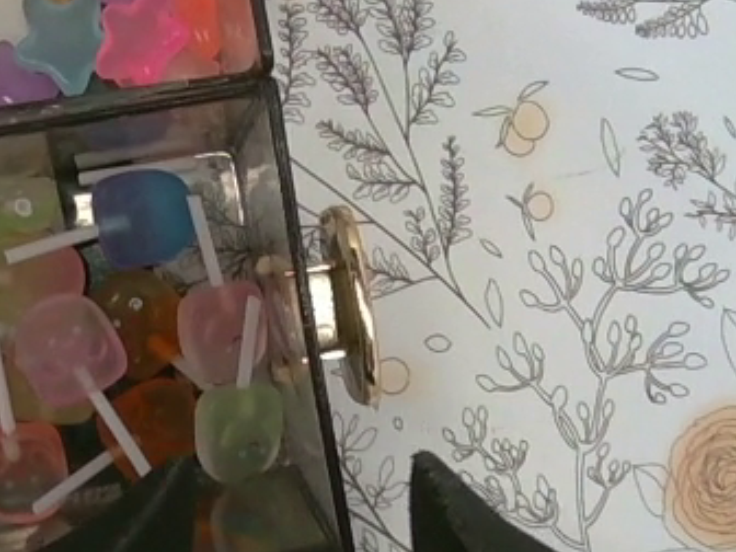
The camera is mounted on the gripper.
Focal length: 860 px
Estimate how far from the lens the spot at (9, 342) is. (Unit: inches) Looks like 7.0 inches.
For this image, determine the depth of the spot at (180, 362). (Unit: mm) Maybe 185 millimetres.
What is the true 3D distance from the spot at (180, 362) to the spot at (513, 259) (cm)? roughly 8.4 centimetres
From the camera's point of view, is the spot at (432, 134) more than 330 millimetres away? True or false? false
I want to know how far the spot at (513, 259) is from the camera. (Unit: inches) Roughly 8.4 inches.
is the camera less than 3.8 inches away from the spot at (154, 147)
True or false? false
